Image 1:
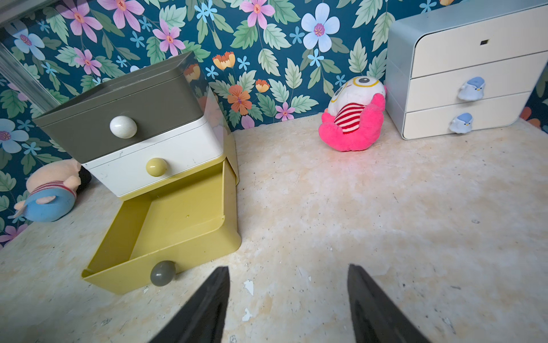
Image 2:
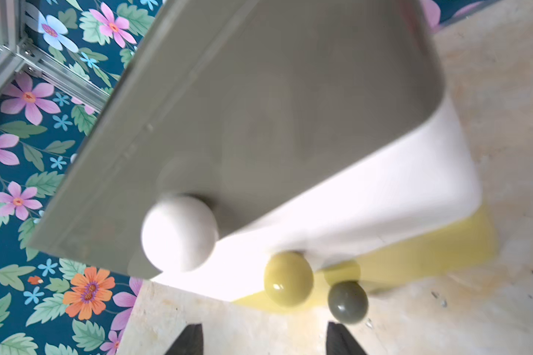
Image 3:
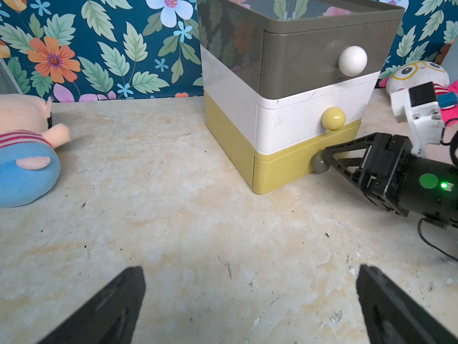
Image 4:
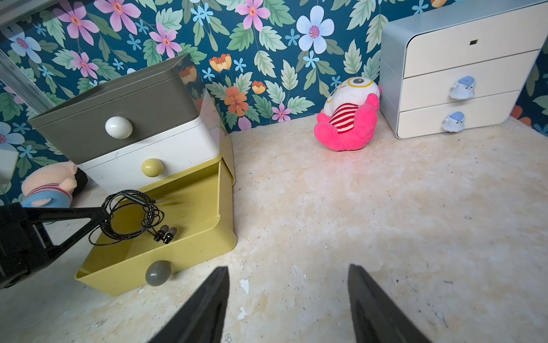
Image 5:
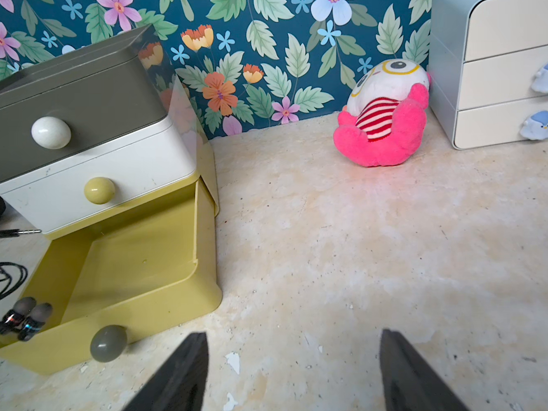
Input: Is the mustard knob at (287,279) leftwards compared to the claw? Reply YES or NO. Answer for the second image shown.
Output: NO
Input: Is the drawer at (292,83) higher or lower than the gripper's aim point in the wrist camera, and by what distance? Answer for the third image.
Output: up 3.7 cm
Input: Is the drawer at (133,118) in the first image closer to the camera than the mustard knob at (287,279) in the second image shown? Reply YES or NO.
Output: NO
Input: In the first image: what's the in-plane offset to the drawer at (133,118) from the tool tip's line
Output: left 21.5 cm; up 2.4 cm
